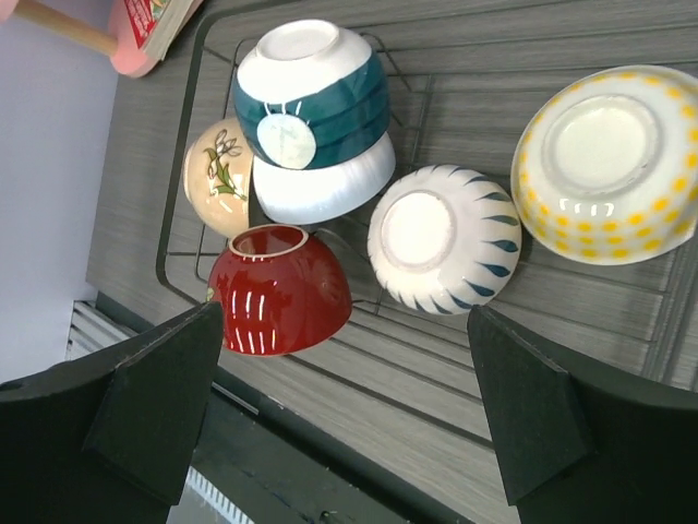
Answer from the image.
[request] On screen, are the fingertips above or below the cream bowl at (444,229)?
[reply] Below
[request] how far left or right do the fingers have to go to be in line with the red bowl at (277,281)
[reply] 4.7 centimetres to the left
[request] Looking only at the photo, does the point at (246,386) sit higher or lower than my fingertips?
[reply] Lower
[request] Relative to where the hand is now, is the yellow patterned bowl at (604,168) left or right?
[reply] Right
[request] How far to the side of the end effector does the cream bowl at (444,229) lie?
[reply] 6.2 centimetres to the right
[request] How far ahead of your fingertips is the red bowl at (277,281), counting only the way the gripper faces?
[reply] About 9.4 centimetres
